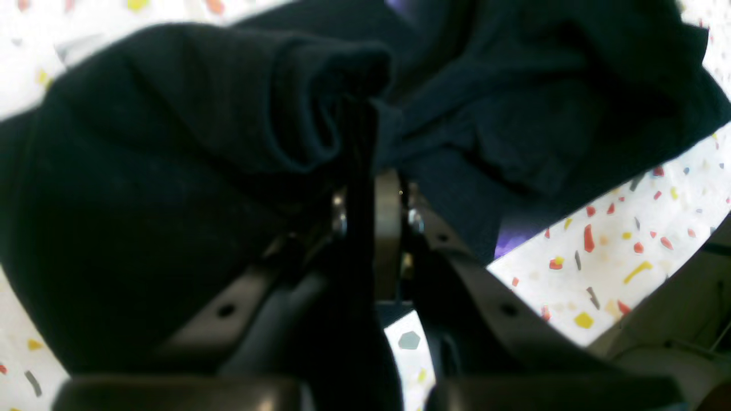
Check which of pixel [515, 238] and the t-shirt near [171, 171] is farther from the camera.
pixel [515, 238]
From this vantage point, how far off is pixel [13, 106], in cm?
about 13.7 centimeters
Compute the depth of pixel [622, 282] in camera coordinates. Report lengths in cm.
about 24.5 centimeters
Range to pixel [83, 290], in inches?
about 5.3 inches
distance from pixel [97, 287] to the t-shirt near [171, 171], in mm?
about 61 millimeters
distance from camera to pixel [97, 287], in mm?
about 137 millimeters
